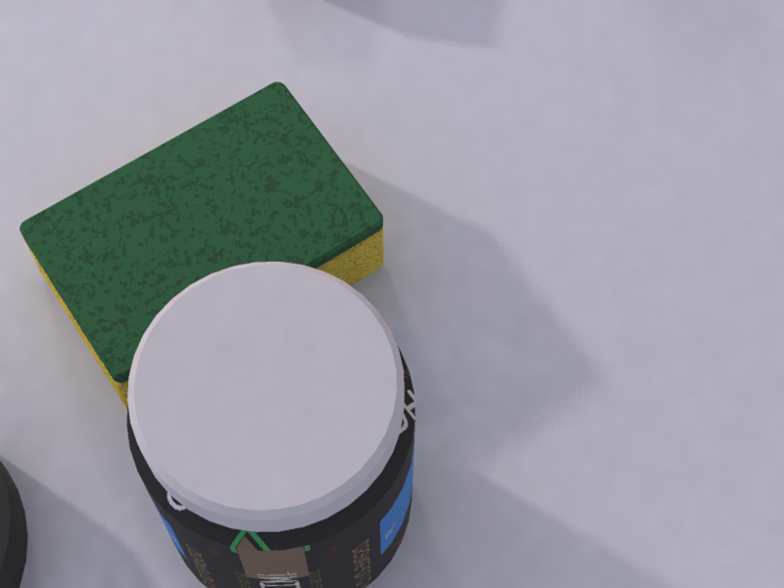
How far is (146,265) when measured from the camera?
1.566 feet

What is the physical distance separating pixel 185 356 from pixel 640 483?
0.562 feet

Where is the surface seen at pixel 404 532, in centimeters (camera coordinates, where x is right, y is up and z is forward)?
(0.4, -7.6, 46.7)

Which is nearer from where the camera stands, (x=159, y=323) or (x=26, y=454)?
(x=159, y=323)

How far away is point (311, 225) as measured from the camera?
0.483m

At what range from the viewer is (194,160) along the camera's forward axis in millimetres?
494

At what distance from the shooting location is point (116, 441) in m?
0.489

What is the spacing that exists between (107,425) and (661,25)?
25.4cm

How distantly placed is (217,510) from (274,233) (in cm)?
13.2

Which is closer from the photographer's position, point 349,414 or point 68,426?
point 349,414

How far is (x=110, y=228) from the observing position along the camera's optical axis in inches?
19.01

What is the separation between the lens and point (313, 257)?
1.570ft

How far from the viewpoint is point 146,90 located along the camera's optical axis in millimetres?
546

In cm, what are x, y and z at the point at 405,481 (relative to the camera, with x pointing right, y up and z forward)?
(0.4, -5.3, 41.7)

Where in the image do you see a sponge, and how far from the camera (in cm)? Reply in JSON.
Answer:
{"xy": [202, 221], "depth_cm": 48.4}

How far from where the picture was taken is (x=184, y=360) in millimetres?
389

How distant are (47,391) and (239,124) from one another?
11.1cm

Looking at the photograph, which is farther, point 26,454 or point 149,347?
point 26,454
